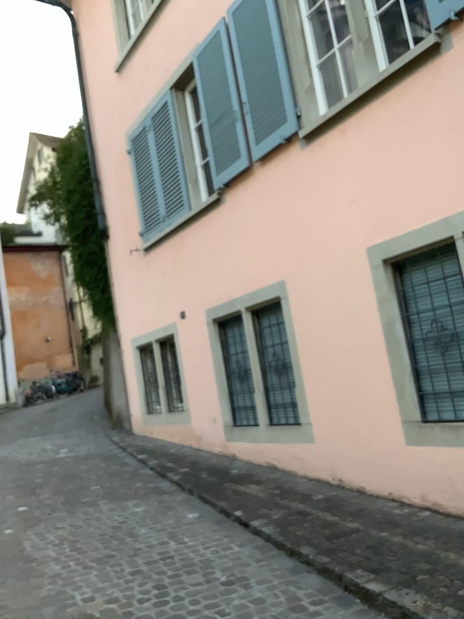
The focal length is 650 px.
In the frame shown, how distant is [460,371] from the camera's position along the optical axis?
4182mm

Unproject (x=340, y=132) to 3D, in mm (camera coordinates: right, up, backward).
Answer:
(810, 1322, -4875)

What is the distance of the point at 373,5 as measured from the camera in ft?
14.7

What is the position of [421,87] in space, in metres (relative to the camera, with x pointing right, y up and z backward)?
(1.20, 1.41, -4.14)

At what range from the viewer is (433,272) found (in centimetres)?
435

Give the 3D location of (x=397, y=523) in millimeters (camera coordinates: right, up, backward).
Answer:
(1028, -1325, -4129)

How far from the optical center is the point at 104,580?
3890 mm

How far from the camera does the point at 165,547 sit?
4.37 metres

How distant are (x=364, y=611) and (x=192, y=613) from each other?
87cm

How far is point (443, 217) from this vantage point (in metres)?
4.10

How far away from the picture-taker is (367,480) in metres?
4.98

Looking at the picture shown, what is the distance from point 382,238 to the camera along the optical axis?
4.52 meters

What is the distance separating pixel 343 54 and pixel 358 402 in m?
2.60

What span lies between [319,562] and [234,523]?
3.56 ft

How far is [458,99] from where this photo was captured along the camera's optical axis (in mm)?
3896
